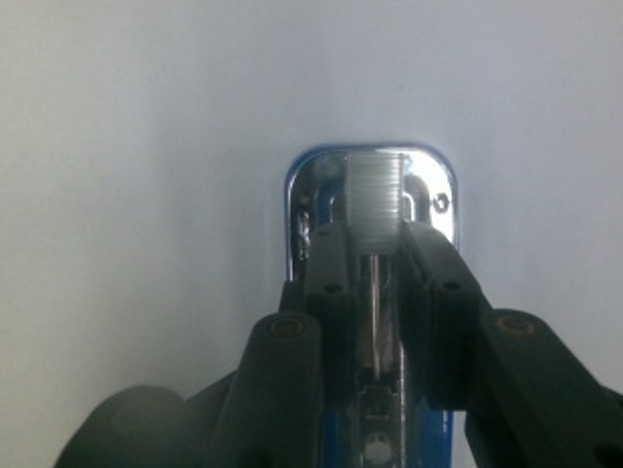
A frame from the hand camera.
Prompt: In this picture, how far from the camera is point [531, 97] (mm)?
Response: 146 mm

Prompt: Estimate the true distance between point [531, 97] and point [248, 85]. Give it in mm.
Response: 98 mm

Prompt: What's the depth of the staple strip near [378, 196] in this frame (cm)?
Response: 10.0 cm

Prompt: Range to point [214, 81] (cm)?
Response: 15.7 cm

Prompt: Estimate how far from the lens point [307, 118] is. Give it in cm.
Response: 15.4 cm

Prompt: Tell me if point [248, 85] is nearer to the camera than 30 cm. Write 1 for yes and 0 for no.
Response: 1

